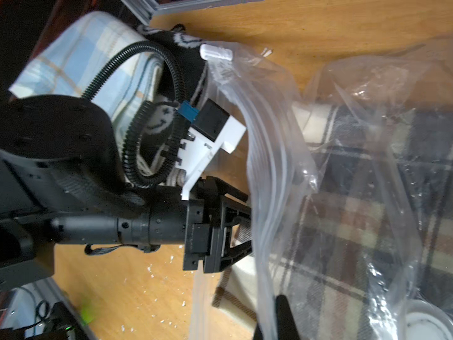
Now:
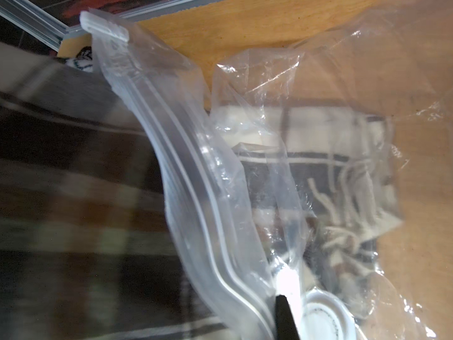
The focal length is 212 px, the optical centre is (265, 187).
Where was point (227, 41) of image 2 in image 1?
[310, 33]
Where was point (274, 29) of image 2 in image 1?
[360, 26]
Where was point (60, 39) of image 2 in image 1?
[150, 14]
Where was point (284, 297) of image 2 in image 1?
moved
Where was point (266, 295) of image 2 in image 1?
moved
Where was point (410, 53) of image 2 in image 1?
out of view
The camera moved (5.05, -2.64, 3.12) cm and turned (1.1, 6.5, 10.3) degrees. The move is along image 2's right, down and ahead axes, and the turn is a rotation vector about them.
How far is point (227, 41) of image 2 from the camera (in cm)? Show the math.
Same point in image 1: (310, 33)
Lens distortion: small, but non-square pixels can throw off triangulation
Depth by eye ≈ 33.2 cm
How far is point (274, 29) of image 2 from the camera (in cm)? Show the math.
Same point in image 1: (360, 26)
Lens distortion: small, but non-square pixels can throw off triangulation
Depth by eye ≈ 30.4 cm
